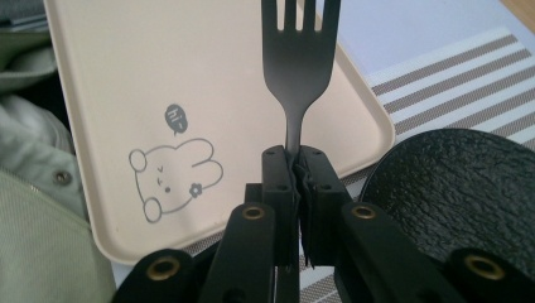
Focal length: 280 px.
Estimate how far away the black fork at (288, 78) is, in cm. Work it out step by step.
Actual size ≈ 2.3 cm
Edges: (265, 78), (329, 78)
Size in the image = 329 − 265 = 64 px
Distance from the camera = focal length × actual size / size in the image = 280 × 2.3 / 64 = 10.1 cm
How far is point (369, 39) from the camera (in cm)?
30.9
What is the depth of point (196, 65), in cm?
28.2
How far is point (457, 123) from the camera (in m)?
0.27
